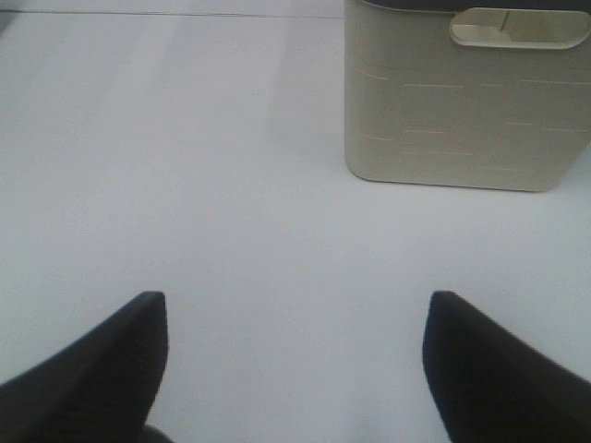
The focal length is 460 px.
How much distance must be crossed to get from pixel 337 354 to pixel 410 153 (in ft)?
0.65

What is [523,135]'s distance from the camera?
0.41 metres

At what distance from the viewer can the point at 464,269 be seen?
0.42m

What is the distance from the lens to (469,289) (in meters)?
0.40

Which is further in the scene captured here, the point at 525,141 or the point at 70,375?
the point at 525,141

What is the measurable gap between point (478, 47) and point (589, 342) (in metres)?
0.25

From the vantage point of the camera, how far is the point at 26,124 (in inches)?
21.25

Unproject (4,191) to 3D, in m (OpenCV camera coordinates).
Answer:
(-0.296, -0.014, 0.474)

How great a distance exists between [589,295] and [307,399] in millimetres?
256

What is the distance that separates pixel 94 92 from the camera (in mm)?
577

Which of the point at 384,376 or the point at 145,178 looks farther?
the point at 145,178

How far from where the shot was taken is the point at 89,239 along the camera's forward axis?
43.6 centimetres

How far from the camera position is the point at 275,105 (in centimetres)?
56.2

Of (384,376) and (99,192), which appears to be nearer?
(384,376)

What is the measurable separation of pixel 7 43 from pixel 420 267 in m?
0.63

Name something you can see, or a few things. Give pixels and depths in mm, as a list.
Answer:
- bare white table (232, 185): 480 mm

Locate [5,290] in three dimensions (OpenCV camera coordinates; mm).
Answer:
(-250, 73, 402)

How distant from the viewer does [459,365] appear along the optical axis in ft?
0.33
